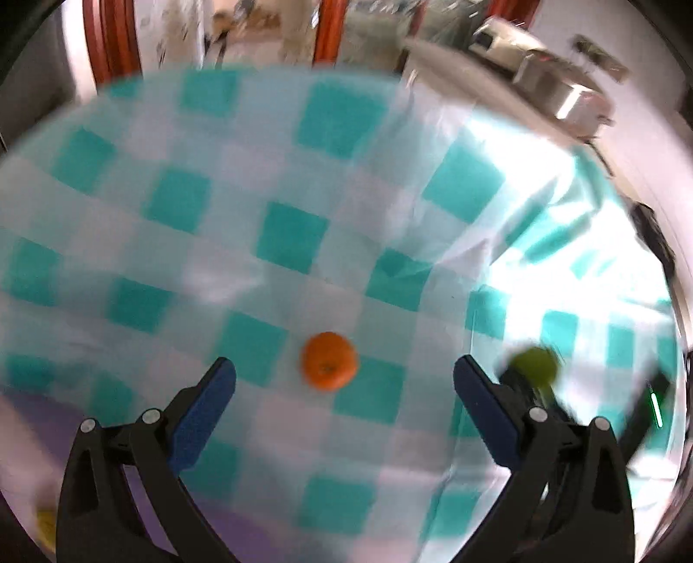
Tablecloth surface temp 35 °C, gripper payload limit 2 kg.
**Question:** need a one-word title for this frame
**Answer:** Tabletop

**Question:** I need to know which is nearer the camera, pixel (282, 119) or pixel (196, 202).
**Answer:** pixel (282, 119)

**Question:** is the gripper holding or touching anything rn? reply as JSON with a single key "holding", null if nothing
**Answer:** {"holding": null}

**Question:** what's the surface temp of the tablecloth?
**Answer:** 35 °C

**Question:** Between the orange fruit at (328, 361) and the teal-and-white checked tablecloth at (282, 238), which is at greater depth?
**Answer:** the teal-and-white checked tablecloth

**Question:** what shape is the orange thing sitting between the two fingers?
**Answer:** It's round.

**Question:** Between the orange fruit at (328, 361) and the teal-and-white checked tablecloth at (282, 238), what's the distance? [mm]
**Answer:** 116 mm

